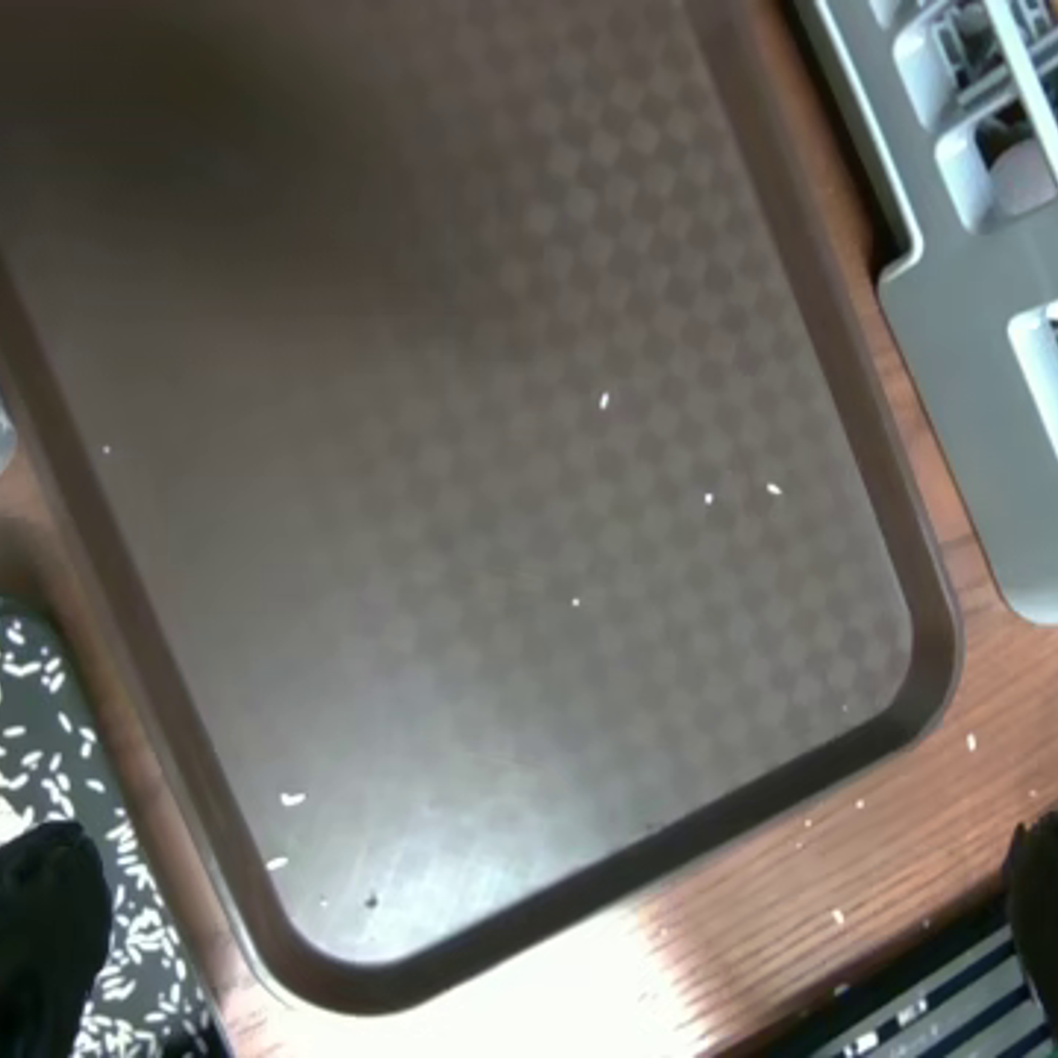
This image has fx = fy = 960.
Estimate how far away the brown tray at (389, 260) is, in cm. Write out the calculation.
Real size: about 29.9 cm
Edges: (76, 526), (813, 231)
Size in pixels = sqrt((813 - 76)^2 + (526 - 231)^2) = 794 px
Depth = focal length * real size / size in pixels = 960 * 29.9 / 794 = 36.2 cm
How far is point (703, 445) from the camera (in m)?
0.38
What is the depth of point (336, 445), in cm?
34.0
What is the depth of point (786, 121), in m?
0.38
